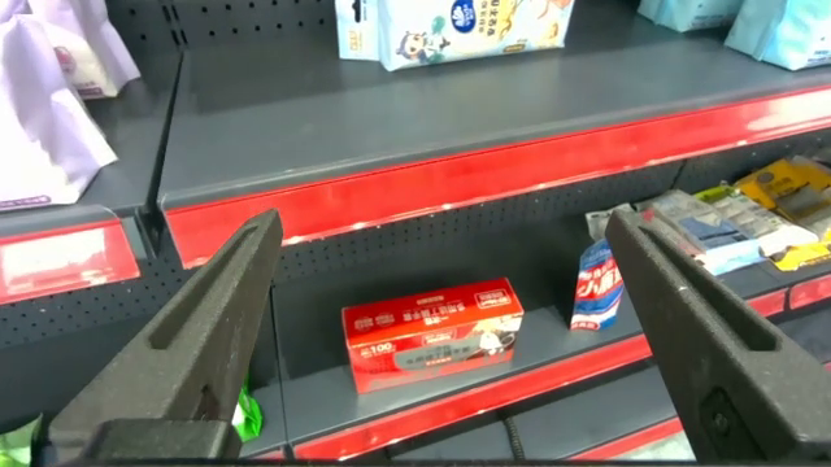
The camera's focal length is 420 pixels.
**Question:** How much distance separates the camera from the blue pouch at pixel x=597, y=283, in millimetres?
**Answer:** Close to 627 millimetres.

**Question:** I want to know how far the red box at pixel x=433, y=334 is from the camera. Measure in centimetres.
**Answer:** The red box at pixel x=433, y=334 sits about 55.8 centimetres away.

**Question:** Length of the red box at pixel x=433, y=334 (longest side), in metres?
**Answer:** I make the red box at pixel x=433, y=334 about 0.239 metres.

